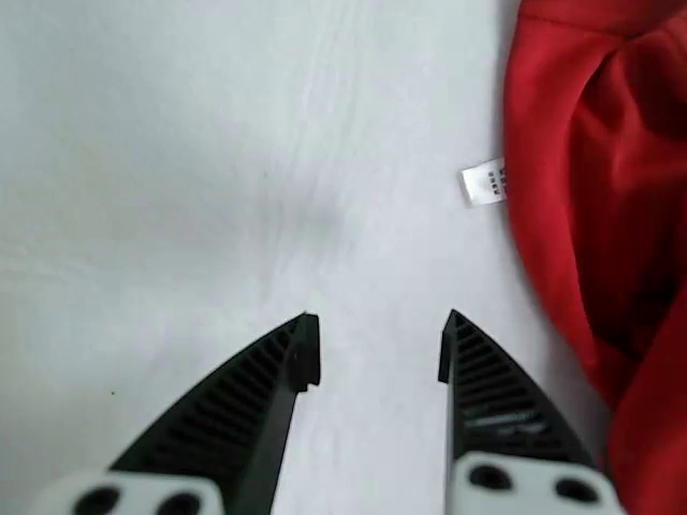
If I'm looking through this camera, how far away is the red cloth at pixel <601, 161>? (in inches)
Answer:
Looks like 7.1 in.
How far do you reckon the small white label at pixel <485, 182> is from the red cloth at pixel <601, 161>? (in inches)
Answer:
Estimated: 1.7 in.
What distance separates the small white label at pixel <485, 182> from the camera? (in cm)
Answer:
Estimated at 18.5 cm.
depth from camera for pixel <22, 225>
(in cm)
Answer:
Estimated at 18.5 cm.
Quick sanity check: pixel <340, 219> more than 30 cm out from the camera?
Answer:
No.
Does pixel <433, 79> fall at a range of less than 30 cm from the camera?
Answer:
Yes.
